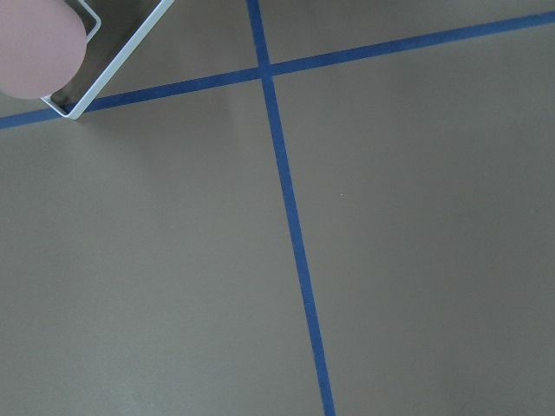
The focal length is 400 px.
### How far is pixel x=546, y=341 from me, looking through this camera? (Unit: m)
0.353 meters

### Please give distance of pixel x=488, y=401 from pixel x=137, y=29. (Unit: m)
0.445 meters

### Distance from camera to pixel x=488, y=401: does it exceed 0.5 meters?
No

